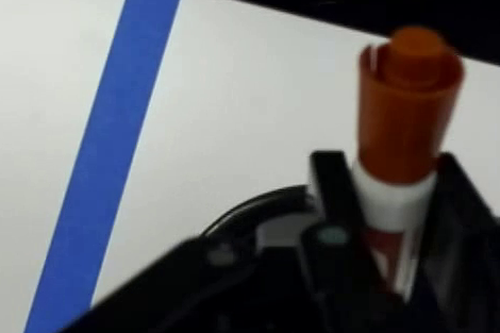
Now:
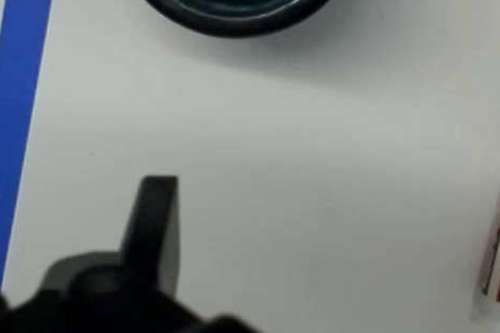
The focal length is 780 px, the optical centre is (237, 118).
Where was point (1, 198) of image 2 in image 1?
out of view
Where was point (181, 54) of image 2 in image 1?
out of view
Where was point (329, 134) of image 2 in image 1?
out of view
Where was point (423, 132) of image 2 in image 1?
out of view
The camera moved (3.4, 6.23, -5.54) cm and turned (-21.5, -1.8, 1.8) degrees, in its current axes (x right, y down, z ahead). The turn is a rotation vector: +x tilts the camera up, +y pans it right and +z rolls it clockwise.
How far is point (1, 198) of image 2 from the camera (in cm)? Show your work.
In image 1: out of view, so can't triangulate
Depth ~ 42.8 cm
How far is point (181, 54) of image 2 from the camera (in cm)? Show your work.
In image 1: out of view, so can't triangulate
Depth ~ 40.8 cm
